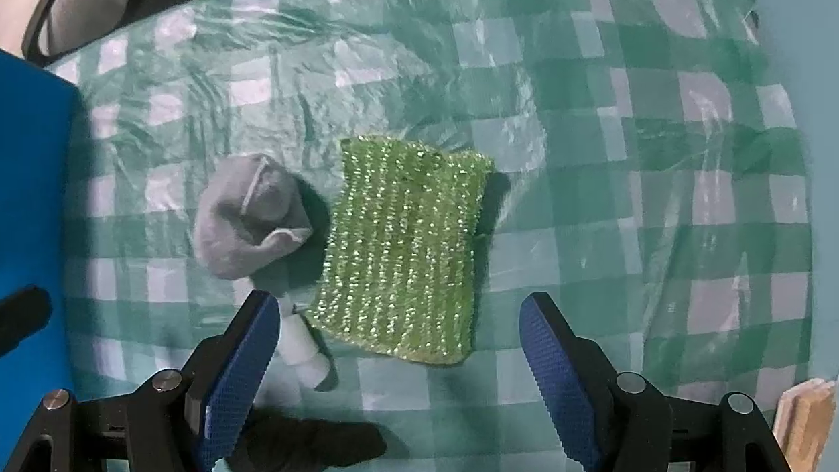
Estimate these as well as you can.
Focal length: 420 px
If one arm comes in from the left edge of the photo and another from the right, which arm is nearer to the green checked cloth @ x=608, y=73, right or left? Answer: right
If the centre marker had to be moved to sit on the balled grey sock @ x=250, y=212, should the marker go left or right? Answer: left
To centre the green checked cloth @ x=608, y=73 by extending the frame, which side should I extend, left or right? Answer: right
